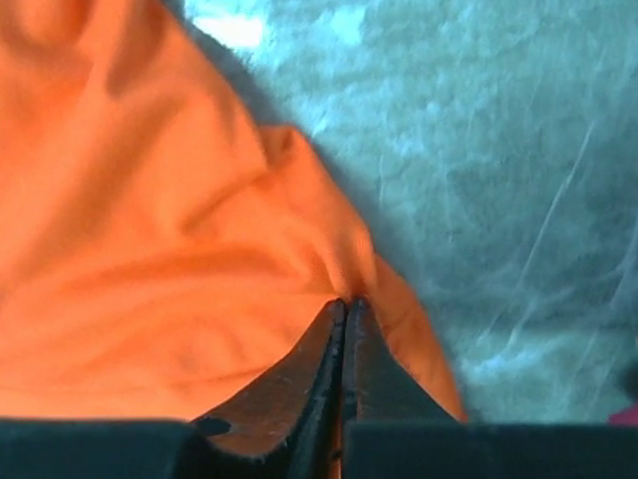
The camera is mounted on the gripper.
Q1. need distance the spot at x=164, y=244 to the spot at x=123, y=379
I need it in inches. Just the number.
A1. 1.8

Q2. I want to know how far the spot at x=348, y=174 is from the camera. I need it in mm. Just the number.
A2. 146

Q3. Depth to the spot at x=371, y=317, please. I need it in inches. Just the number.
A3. 5.2

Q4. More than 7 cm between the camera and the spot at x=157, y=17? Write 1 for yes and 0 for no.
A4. 1

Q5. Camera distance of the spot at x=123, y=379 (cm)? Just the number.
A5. 17.3

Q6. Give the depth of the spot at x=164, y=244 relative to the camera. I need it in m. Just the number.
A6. 0.154

